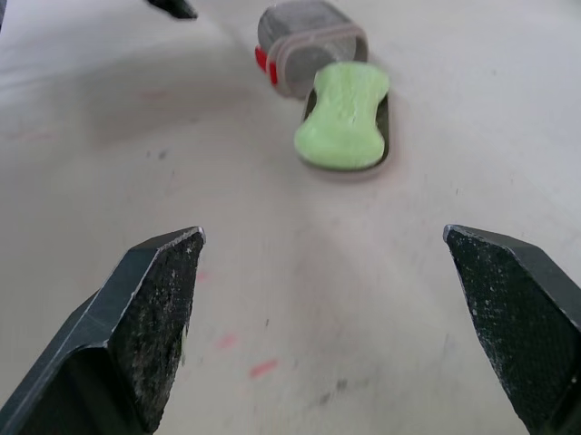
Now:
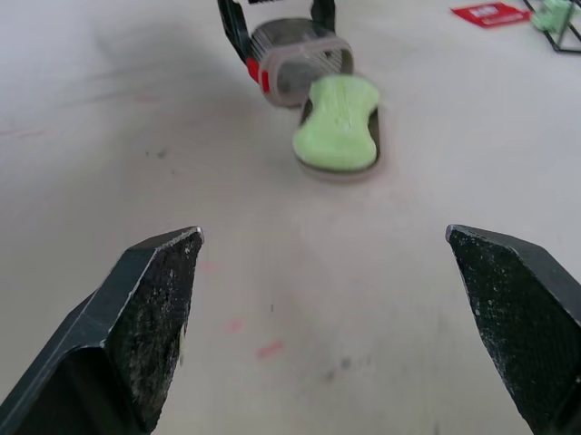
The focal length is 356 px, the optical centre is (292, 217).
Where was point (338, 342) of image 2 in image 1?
[335, 360]
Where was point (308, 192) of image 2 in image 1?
[312, 193]
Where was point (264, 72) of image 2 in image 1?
[272, 62]
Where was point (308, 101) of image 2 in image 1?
[312, 93]
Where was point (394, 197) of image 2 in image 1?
[404, 196]
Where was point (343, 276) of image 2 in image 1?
[344, 288]
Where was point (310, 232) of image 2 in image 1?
[311, 238]
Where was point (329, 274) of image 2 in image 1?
[330, 285]
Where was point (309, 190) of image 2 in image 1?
[313, 191]
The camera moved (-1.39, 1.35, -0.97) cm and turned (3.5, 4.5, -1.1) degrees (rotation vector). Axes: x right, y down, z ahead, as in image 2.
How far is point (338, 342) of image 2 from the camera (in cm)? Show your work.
Same point in image 1: (335, 360)
Lens distortion: small
With the camera's turn undone = (335, 360) rotated by (-3.5, -4.5, 1.1) degrees = (305, 386)
Parallax in y = 386 - 342 = 44 px
Pixels from centre = 386 - 217 = 169 px
Depth = (focal length * move down - pixels from centre * move ahead) / parallax = (356 * 1.35 - 169 * (-0.97)) / 44 = (480.6 - (-163.93)) / 44 = 644.53 / 44 = 14.6 cm
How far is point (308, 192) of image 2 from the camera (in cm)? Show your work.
Same point in image 1: (312, 193)
Lens distortion: small
With the camera's turn undone = (312, 193) rotated by (-3.5, -4.5, 1.1) degrees = (284, 215)
Parallax in x = 284 - 308 = -24 px
Pixels from centre = 284 - 292 = -8 px
Depth = (focal length * move right - pixels from centre * move ahead) / parallax = (356 * (-1.39) - (-8) * (-0.97)) / (-24) = (-494.84 - 7.76) / (-24) = -502.6 / (-24) = 20.9 cm
